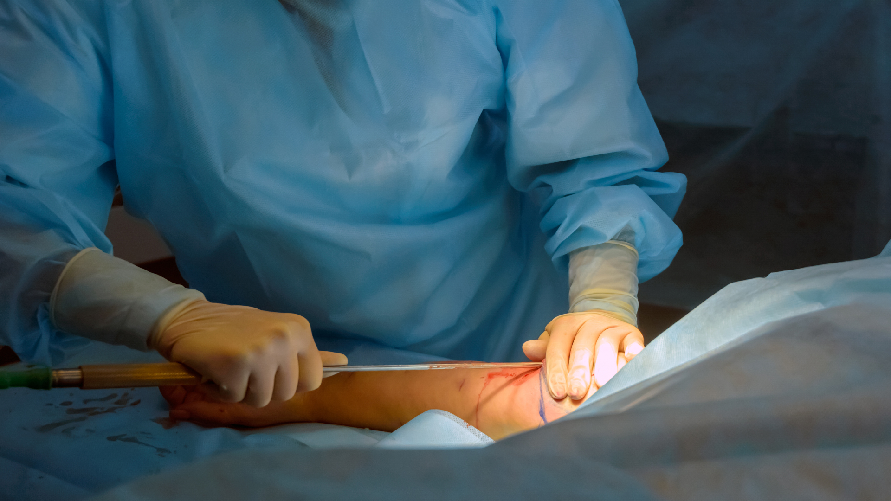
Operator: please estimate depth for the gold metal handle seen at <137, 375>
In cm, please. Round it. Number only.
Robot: 55
